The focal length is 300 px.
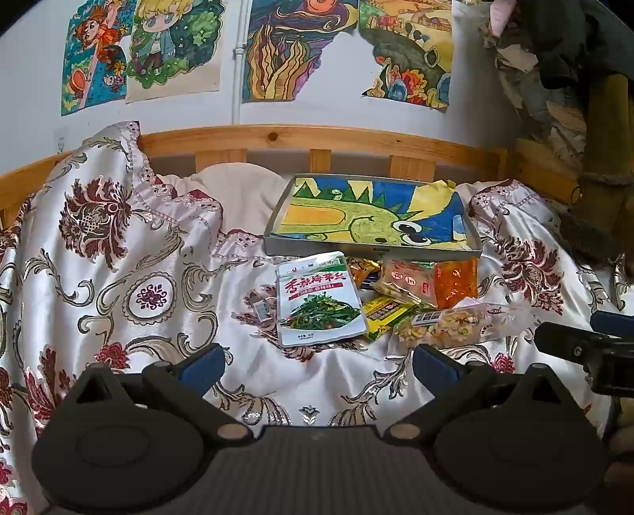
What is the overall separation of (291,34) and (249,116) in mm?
227

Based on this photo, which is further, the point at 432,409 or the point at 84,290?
the point at 84,290

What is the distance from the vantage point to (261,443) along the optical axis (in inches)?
2.20

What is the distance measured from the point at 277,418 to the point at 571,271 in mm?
462

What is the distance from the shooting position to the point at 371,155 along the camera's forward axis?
619mm

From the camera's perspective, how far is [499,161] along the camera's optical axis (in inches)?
24.92

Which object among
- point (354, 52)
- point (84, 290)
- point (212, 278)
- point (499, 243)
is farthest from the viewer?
point (354, 52)

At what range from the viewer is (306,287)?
35.4 centimetres

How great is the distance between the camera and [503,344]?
9.66 inches

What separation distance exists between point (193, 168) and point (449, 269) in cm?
55.1

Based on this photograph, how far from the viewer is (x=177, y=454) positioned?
0.047 m

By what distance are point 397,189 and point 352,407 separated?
49.8 cm

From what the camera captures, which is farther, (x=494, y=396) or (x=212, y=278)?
(x=212, y=278)

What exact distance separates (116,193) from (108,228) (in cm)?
7.2

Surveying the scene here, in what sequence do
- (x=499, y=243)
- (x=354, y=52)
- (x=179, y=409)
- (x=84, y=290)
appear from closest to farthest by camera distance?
(x=179, y=409)
(x=84, y=290)
(x=499, y=243)
(x=354, y=52)

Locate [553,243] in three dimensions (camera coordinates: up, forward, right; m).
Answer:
(0.055, 0.376, 0.392)

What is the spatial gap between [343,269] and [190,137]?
18.07 inches

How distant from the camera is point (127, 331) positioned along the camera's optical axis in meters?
0.228

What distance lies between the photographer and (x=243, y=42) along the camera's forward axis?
497 millimetres

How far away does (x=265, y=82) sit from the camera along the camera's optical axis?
0.557 m

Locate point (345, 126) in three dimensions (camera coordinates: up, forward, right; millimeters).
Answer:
(326, 585, 58)

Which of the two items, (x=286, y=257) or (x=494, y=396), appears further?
(x=286, y=257)

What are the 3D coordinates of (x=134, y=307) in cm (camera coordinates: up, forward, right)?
(-3.2, 25.6, -18.8)
